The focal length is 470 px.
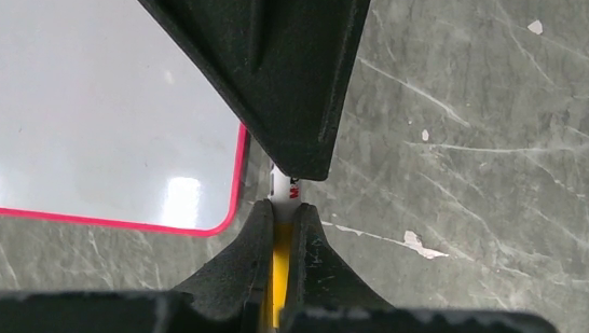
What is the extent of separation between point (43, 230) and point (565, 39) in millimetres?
553

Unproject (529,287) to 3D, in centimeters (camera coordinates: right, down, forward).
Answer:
(16.2, 8.3, 31.5)

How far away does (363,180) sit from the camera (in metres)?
0.371

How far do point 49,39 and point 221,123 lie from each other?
0.490 feet

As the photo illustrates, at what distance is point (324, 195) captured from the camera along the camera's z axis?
0.386 metres

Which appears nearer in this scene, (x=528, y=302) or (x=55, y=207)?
(x=528, y=302)

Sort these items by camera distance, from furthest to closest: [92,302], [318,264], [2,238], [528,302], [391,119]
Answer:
[2,238] → [391,119] → [528,302] → [318,264] → [92,302]

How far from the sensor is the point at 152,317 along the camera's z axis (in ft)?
0.111

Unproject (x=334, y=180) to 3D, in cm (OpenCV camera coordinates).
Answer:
(3.4, 1.1, 38.2)

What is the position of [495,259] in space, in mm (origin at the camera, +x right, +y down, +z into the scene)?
(143, 66, 325)

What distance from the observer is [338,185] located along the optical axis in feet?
1.249

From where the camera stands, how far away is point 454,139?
1.112ft

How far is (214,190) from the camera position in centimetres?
38.8

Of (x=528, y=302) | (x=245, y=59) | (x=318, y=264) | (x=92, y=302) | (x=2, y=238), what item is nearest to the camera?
(x=92, y=302)

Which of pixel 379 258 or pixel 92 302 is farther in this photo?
pixel 379 258

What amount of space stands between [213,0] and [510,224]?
0.936 feet

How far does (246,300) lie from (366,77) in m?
0.318

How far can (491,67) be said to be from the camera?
32.8 cm

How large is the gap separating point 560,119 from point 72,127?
364 millimetres

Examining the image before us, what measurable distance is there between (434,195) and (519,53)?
11.8 centimetres

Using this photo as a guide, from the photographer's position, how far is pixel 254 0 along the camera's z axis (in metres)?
0.105

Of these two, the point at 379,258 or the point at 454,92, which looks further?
the point at 379,258

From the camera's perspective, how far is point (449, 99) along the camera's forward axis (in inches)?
13.45
